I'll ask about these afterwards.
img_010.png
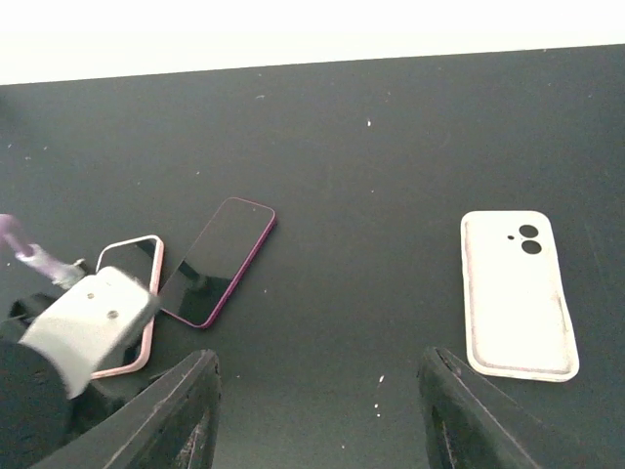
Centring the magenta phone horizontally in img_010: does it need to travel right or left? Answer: right
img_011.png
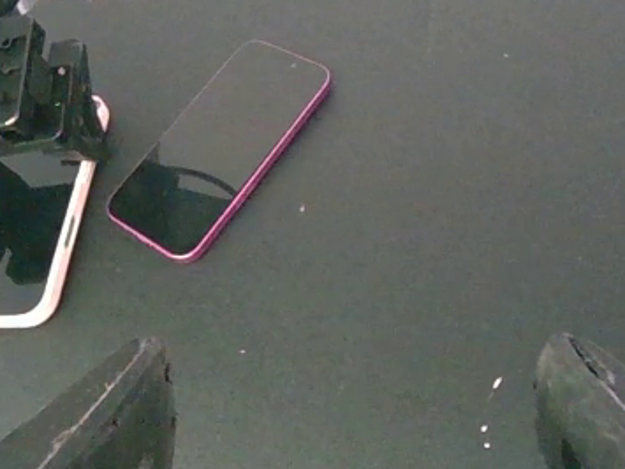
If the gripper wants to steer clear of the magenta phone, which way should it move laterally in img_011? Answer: right
